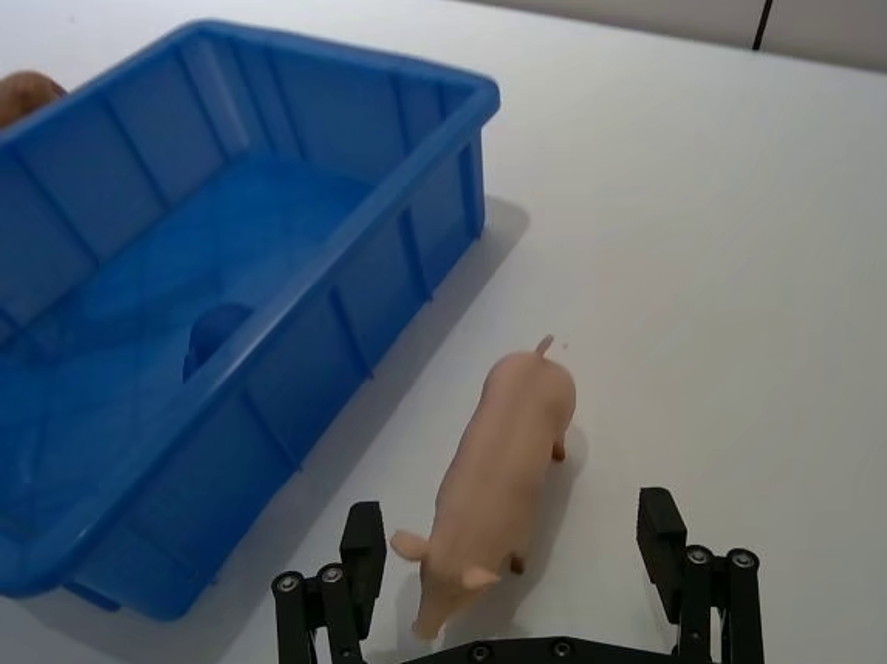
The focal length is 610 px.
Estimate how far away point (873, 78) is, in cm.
37.4
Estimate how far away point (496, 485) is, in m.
0.170
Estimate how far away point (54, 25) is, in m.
0.481
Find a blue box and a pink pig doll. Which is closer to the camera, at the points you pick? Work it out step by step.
Blue box: pixel (466, 95), depth ≈ 25.8 cm
Pink pig doll: pixel (499, 452), depth ≈ 17.5 cm
Comparison: 17.5 < 25.8
Closer: pink pig doll
